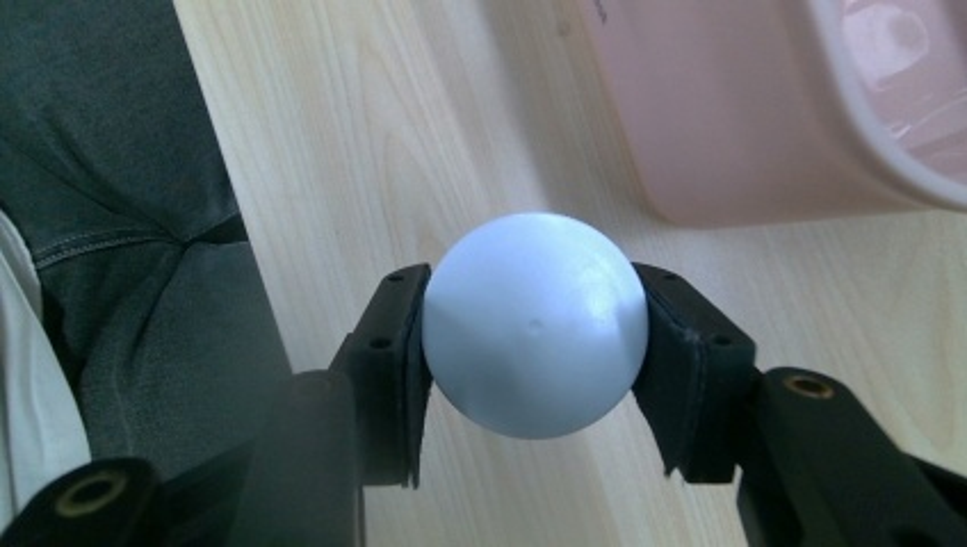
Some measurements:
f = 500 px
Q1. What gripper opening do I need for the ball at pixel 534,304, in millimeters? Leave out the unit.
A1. 40

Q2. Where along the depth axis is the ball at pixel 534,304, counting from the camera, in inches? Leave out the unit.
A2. 3.3

